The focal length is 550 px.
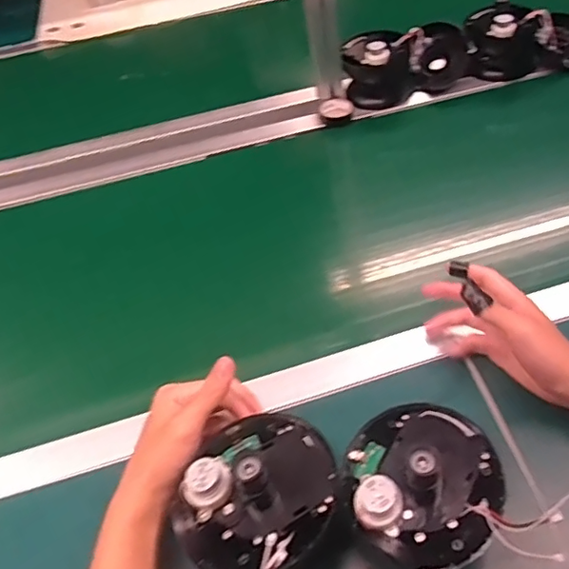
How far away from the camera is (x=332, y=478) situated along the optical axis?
1.399ft

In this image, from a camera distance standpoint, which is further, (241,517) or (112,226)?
(112,226)

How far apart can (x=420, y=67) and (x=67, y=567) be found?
78.7 cm

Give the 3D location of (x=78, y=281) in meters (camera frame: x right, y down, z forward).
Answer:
(-0.517, -0.015, 1.472)

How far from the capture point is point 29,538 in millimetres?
526

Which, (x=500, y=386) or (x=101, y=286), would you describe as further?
(x=101, y=286)

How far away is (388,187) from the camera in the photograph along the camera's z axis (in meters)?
1.033

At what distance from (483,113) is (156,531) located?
79.4cm

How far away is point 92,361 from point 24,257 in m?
0.314

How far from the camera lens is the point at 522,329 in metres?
0.455

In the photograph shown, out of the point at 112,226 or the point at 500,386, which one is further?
the point at 112,226

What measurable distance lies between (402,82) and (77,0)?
82.8cm

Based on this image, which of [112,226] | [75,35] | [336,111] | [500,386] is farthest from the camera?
[112,226]

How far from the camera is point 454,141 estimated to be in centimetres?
95.1

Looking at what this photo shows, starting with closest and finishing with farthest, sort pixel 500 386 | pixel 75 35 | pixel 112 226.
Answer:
pixel 500 386 → pixel 75 35 → pixel 112 226

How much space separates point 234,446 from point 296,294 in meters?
0.996

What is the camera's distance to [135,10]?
1223 mm

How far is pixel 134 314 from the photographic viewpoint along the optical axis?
1475 millimetres

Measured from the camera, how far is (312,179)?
1329mm

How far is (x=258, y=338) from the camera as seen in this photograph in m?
1.513

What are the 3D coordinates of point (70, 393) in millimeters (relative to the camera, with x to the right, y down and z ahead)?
(-557, 280, 1569)

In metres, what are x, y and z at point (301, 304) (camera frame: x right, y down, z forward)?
(0.050, 0.052, 1.517)
